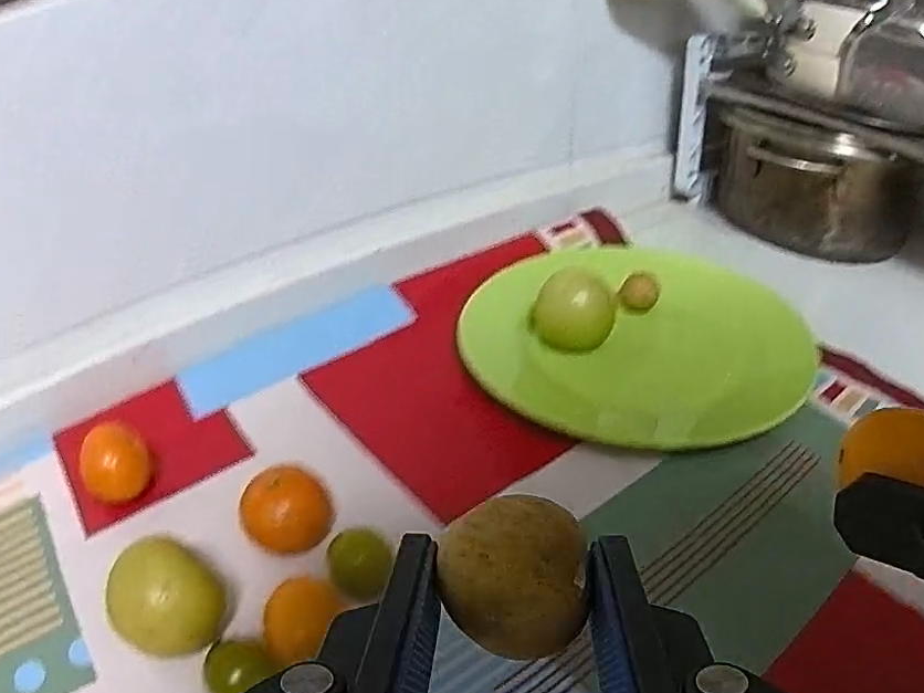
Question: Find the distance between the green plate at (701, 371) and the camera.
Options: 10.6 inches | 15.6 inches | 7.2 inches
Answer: 15.6 inches

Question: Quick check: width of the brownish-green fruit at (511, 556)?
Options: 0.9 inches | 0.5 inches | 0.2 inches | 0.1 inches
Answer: 0.9 inches

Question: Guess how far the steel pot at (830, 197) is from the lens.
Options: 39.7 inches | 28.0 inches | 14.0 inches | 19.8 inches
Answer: 19.8 inches

